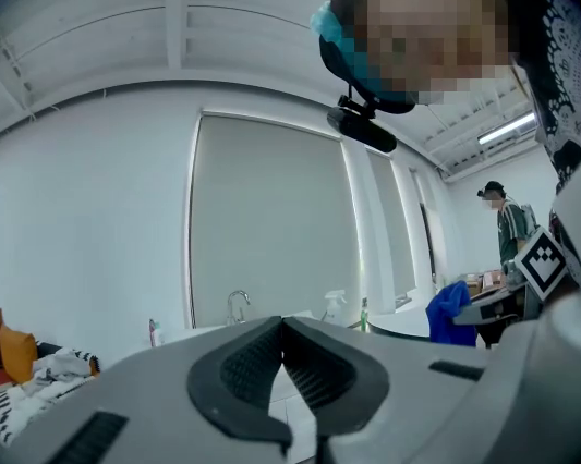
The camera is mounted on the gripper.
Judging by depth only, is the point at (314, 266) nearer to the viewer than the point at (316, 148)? Yep
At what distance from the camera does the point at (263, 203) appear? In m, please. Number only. 1.27
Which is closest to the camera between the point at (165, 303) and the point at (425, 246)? point at (165, 303)
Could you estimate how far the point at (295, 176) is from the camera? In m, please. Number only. 1.46
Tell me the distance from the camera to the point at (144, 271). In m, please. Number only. 0.71
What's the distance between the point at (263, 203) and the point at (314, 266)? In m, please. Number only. 0.67
